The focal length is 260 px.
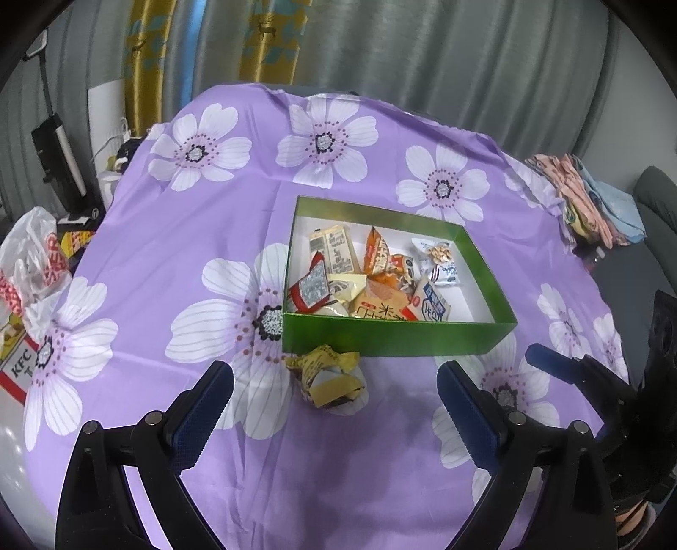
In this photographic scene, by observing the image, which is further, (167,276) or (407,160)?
(407,160)

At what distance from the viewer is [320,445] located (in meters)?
0.201

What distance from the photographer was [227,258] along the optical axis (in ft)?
1.058

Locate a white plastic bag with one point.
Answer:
[30, 262]

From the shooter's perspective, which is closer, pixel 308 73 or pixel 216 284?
pixel 216 284

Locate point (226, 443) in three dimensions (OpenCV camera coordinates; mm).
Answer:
(-95, 133, 182)

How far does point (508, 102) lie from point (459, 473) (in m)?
1.289

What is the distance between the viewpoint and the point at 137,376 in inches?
7.63

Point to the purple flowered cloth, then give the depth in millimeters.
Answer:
[169,237], 322 millimeters

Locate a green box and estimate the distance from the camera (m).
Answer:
(394, 339), 0.249 m

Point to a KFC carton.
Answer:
(17, 368)

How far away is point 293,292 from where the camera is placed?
0.257 metres

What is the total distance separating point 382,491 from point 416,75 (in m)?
1.134

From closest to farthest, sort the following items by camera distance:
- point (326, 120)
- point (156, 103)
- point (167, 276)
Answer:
point (167, 276), point (326, 120), point (156, 103)

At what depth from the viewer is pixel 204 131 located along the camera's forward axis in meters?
0.454

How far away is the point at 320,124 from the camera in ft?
1.575

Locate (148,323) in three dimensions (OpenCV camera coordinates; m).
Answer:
(-0.209, 0.038, 0.234)

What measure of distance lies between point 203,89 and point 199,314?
919mm

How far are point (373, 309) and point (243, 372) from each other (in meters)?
0.152

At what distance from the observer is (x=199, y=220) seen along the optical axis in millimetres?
359

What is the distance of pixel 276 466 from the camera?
0.587ft
